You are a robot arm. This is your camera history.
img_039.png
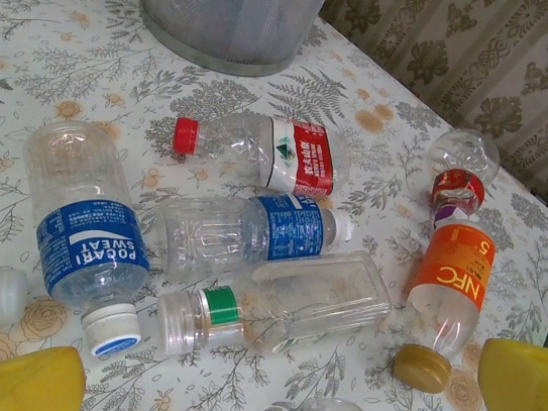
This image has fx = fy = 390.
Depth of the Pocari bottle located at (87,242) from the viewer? roughly 23.1 centimeters
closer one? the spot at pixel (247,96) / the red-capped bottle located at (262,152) the red-capped bottle located at (262,152)
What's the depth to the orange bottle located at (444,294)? roughly 32.2 centimeters
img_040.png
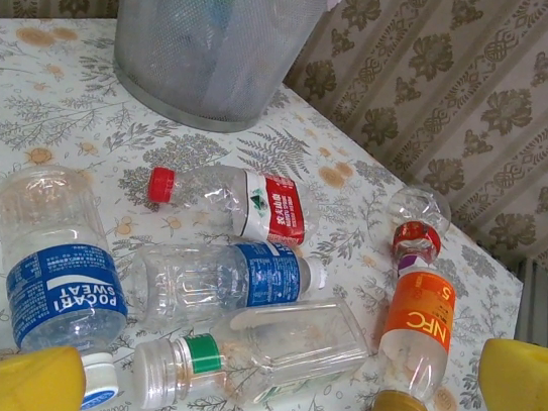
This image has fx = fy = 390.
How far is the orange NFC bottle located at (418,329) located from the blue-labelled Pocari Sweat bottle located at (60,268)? roughly 28.1 centimeters
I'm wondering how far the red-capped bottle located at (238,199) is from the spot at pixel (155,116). roughly 17.6 centimeters
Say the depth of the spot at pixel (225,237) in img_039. roughly 27.7 centimeters
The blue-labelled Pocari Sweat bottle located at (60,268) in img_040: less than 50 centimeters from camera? yep
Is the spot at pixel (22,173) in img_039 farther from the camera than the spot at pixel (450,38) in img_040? nope
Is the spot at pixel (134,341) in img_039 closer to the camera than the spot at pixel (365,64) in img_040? yep
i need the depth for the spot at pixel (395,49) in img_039 roughly 66.6 centimeters
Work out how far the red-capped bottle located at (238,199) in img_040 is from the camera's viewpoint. roughly 37.5 centimeters
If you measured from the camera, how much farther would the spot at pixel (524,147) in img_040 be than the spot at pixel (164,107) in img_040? roughly 12.4 centimeters
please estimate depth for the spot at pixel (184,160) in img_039 roughly 37.7 centimeters
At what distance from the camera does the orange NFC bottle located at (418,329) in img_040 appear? roughly 33.5 centimeters
